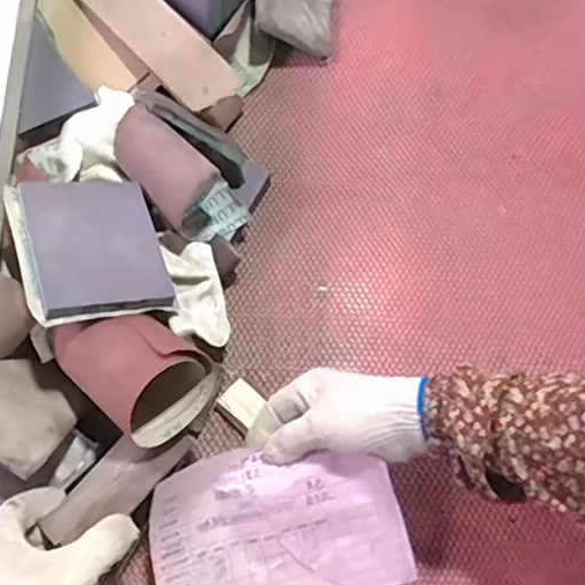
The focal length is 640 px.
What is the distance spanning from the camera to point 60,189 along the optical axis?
0.528m

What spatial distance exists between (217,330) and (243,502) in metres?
0.145

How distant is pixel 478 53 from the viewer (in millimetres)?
712

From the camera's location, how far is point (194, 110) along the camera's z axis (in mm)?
583

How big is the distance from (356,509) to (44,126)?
418 millimetres

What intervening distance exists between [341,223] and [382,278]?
68 millimetres

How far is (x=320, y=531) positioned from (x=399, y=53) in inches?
19.35

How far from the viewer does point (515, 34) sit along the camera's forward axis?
2.393 ft

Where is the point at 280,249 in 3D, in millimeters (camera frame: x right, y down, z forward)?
(-12, -42, 633)

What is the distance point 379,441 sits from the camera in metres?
0.477

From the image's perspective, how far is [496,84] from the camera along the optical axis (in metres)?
0.693

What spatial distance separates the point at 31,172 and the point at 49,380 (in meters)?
0.170

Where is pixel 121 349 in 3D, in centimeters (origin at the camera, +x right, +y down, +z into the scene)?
(-12.3, 4.1, 46.1)

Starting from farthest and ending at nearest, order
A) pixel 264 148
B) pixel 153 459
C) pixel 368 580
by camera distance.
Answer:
pixel 264 148
pixel 368 580
pixel 153 459

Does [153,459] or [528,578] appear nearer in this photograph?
[153,459]

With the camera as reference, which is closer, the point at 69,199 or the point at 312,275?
the point at 69,199

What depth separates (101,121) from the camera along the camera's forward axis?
57.8 cm

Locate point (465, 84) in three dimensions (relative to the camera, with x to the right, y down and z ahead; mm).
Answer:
(180, -216, 686)

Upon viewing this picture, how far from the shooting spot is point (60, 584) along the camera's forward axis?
1.285 feet

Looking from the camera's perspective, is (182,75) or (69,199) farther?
(182,75)

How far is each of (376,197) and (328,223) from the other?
5.6 centimetres

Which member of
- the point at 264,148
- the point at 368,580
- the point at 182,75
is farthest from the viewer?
the point at 264,148

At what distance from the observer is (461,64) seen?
2.299 feet
